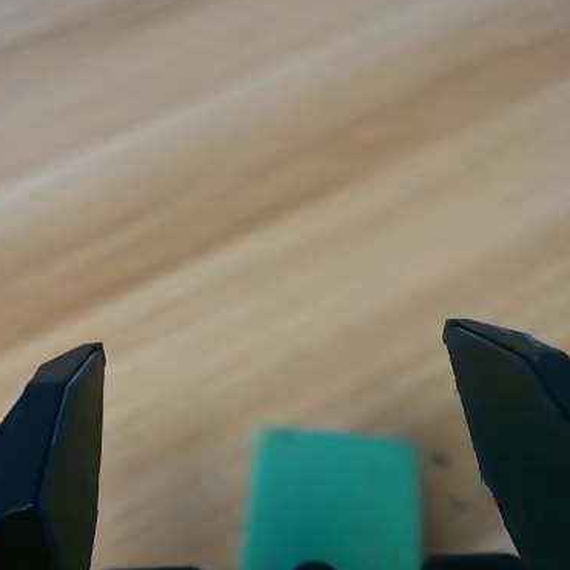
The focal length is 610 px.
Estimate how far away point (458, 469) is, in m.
0.180
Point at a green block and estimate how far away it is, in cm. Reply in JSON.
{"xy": [333, 495], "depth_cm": 14.2}
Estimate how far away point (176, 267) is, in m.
0.241
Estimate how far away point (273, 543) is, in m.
0.139
